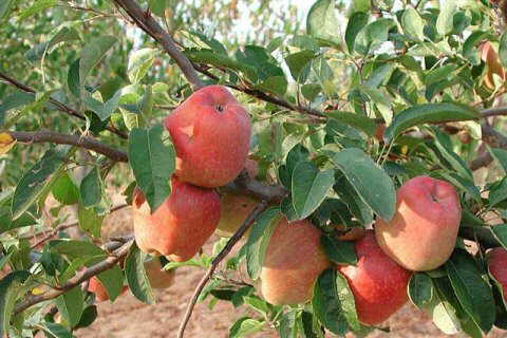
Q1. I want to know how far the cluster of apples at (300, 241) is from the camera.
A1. 96.4 cm

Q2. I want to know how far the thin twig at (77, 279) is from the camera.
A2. 100.6 cm

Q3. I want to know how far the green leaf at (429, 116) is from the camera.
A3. 92.9 cm

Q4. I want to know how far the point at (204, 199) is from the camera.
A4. 91.1 cm

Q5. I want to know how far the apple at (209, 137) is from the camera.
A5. 87.8 cm

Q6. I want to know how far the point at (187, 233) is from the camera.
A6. 91.5 cm

